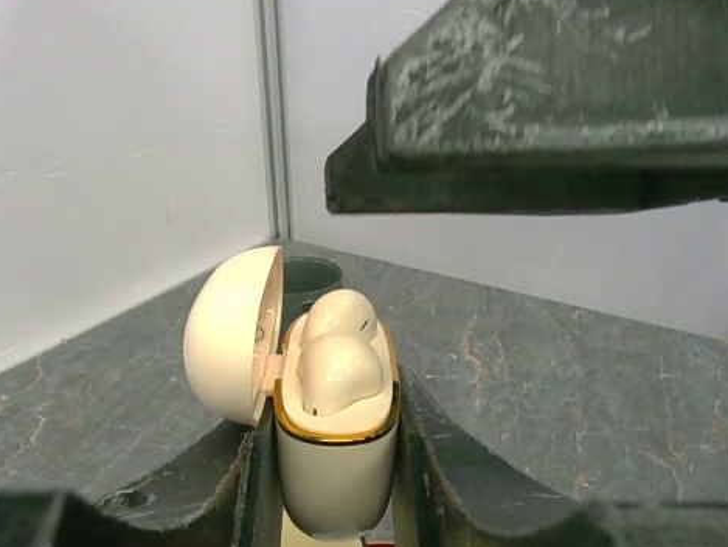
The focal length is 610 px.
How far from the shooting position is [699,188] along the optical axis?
0.135m

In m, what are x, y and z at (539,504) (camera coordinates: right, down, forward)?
(0.021, 0.028, 0.072)

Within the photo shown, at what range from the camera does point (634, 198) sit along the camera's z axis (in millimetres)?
152

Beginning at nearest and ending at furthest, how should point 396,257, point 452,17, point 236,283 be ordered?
point 452,17 < point 236,283 < point 396,257

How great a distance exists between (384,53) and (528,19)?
2.587ft

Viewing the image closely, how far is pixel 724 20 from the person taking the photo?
2.98 inches

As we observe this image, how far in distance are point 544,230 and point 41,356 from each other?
0.607m

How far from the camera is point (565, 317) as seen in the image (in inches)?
28.27

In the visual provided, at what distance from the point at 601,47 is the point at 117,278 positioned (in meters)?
0.763

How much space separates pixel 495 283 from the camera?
2.714 ft

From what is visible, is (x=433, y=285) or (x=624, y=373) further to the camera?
(x=433, y=285)

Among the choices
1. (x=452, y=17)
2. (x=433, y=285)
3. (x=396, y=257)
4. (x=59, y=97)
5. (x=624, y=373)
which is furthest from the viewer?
(x=396, y=257)

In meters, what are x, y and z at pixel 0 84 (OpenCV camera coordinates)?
(-0.358, -0.186, 0.596)

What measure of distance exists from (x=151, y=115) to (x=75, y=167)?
12.3 cm

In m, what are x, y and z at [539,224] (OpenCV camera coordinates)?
(0.220, -0.060, 0.774)

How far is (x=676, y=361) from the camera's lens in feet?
2.068

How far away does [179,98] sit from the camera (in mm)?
787

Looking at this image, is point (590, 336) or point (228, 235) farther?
point (228, 235)

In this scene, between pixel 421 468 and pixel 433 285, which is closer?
pixel 421 468

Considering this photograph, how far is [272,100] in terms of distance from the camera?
0.917m

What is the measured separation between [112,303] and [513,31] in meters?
0.757

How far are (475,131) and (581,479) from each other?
0.467 metres

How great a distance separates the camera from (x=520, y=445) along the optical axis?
20.11 inches
